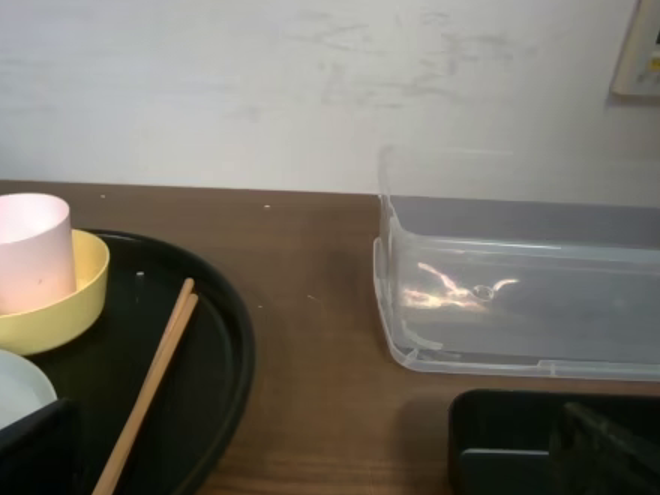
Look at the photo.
- Could you check if the spot at pixel (486, 312) is closer to the camera than 570 mm?
1. No 2. Yes
- 2
- Estimate the true distance between the spot at pixel (65, 335) and the spot at pixel (332, 351).
1. 191 mm 2. 348 mm
- 1
- Let me know the depth of the spot at pixel (287, 119).
1. 1252 mm 2. 5876 mm 3. 2712 mm 4. 578 mm
- 4
